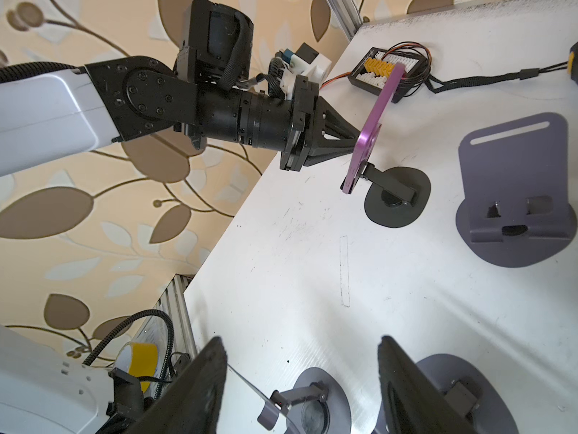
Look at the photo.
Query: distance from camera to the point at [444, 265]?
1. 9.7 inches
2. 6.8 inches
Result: 1
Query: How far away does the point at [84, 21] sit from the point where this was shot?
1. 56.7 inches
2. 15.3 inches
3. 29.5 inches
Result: 2
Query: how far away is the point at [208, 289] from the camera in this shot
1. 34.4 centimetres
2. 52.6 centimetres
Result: 2
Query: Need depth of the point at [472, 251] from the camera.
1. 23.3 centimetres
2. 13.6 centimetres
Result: 1
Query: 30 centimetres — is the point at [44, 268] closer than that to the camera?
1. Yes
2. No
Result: 2
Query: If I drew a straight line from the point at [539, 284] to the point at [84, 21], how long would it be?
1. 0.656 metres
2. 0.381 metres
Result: 1
